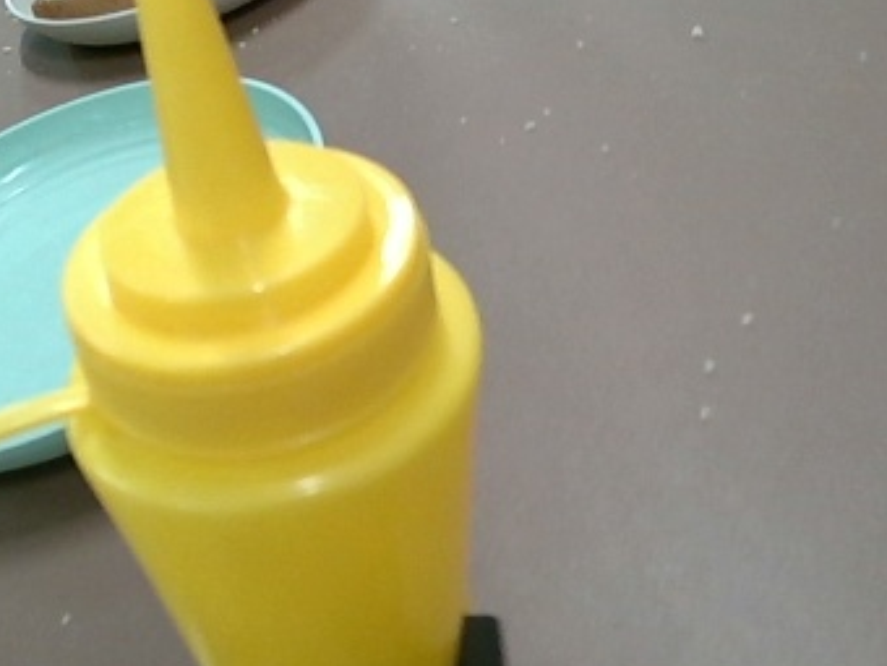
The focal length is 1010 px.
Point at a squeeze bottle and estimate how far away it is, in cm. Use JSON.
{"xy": [275, 330], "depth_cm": 7.8}
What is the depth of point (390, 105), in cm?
40.8
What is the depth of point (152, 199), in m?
0.085
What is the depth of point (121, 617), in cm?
26.0
